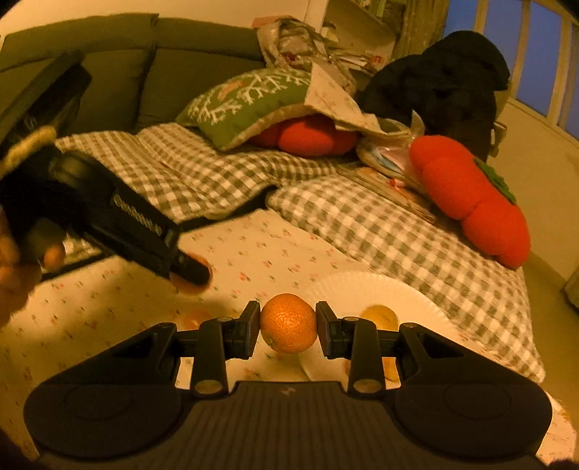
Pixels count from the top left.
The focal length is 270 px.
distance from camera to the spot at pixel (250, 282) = 34.9 centimeters
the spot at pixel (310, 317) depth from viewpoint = 13.2 centimeters
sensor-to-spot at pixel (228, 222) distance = 44.8 centimeters
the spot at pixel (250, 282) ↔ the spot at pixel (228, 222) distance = 14.2 centimeters
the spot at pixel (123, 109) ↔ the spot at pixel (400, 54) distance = 203.0 centimeters
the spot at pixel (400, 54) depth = 159.6 centimeters
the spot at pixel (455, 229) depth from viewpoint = 46.6 centimeters
